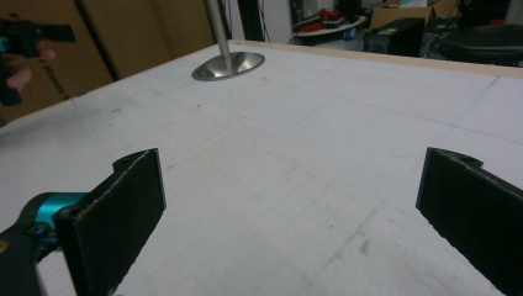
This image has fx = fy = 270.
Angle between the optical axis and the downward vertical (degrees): 57
